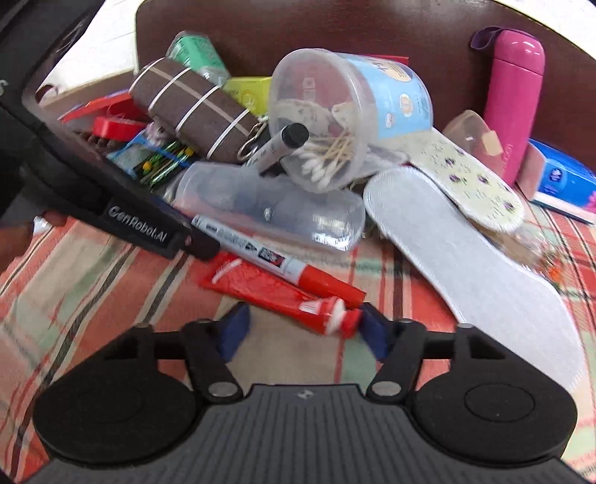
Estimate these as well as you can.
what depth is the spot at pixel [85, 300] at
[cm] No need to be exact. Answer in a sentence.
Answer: From the viewpoint of this photo, the spot at pixel [85, 300] is 16 centimetres away.
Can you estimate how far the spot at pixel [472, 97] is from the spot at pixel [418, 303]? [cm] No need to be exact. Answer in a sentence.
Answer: A straight line from the spot at pixel [418, 303] to the spot at pixel [472, 97] would be 29 centimetres long.
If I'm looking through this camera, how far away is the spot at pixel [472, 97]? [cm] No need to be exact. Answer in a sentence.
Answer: Along the camera's viewing axis, the spot at pixel [472, 97] is 28 centimetres out.
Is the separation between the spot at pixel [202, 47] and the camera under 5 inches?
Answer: no
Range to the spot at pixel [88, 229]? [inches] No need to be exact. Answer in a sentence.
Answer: Along the camera's viewing axis, the spot at pixel [88, 229] is 8 inches out.
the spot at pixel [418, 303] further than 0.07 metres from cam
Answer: yes
